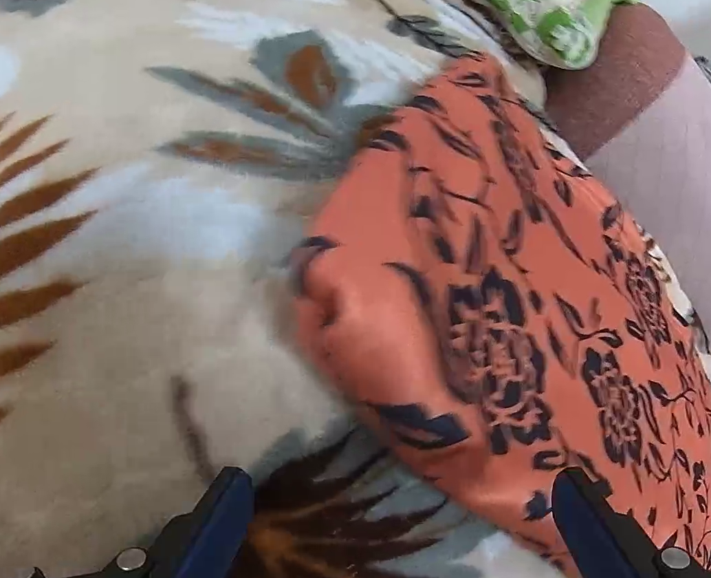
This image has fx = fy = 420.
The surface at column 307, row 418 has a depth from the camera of 5.2in.
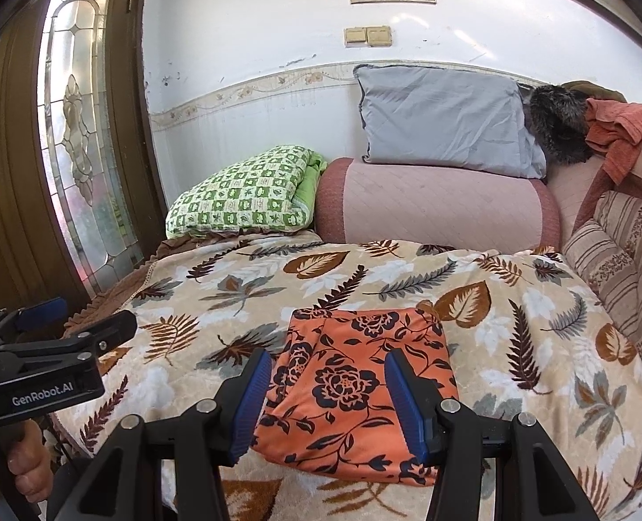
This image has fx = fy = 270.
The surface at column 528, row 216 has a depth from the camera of 25.2in.
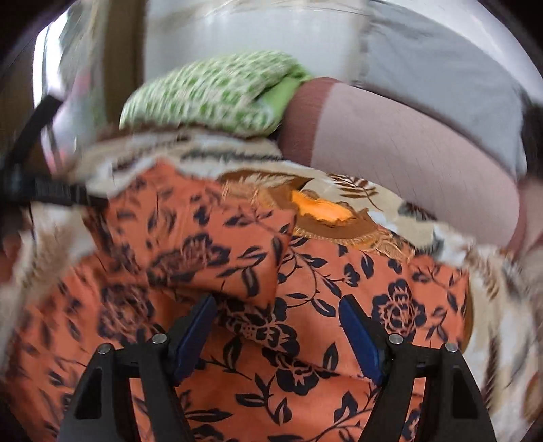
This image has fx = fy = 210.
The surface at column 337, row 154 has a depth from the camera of 16.0in.
